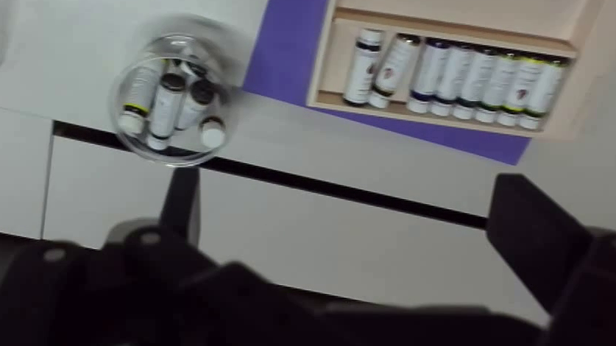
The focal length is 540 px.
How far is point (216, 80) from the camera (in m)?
0.526
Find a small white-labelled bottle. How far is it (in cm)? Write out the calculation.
Position in the image: (435, 59)
Endpoints: (417, 112), (440, 40)
Size in the image = √((440 − 417)² + (112 − 40)²) = 76 px
Real size ≈ 7.8 cm
Depth = focal length × real size / size in the image = 540 × 7.8 / 76 = 55.4 cm
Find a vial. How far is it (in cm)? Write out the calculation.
Position in the image: (405, 45)
Endpoints: (375, 107), (410, 35)
Size in the image = √((410 − 375)² + (107 − 35)²) = 80 px
Real size ≈ 7.9 cm
Depth = focal length × real size / size in the image = 540 × 7.9 / 80 = 53.3 cm
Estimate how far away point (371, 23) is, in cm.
50.7
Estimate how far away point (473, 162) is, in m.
0.615
